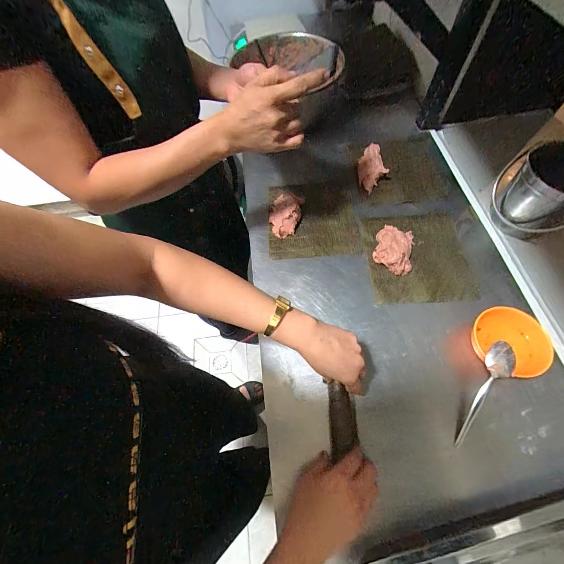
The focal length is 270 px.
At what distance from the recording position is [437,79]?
60.8 cm

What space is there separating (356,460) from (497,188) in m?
0.575

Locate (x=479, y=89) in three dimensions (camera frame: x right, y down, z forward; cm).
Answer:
(45.3, -44.1, 62.9)

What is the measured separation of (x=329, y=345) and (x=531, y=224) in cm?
48.2

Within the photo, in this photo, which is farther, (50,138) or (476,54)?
(476,54)

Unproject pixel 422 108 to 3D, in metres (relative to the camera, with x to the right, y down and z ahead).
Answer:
(0.333, -0.411, 0.651)

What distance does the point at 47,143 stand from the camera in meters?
0.338

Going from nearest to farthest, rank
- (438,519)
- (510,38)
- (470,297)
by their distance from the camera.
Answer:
1. (438,519)
2. (470,297)
3. (510,38)

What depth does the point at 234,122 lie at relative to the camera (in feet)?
1.199

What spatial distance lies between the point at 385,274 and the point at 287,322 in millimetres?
274

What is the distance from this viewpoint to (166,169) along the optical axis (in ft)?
1.297

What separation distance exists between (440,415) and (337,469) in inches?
7.86

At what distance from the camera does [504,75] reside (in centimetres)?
60.8

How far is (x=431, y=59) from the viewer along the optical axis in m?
0.581

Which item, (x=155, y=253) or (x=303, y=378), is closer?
(x=155, y=253)

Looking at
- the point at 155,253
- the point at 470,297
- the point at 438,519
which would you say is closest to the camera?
the point at 155,253

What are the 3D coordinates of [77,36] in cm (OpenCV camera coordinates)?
(-25.1, -30.2, 33.7)

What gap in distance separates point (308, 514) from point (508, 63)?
903 mm

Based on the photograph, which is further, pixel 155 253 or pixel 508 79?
pixel 508 79

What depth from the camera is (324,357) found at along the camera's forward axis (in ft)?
1.151

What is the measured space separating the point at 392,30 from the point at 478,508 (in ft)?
2.608

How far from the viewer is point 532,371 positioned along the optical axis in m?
0.400

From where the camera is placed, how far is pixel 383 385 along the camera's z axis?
0.439 metres
